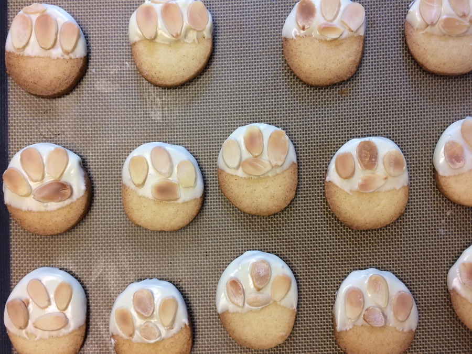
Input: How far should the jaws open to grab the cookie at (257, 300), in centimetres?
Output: roughly 4.3 centimetres
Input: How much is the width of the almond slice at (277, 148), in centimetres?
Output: roughly 1.1 centimetres
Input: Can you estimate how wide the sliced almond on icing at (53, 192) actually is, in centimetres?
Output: roughly 1.1 centimetres
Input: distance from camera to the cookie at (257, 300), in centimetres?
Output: roughly 27.7 centimetres
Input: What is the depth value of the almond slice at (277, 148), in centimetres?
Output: roughly 28.1 centimetres
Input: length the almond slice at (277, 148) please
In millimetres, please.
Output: roughly 20 millimetres
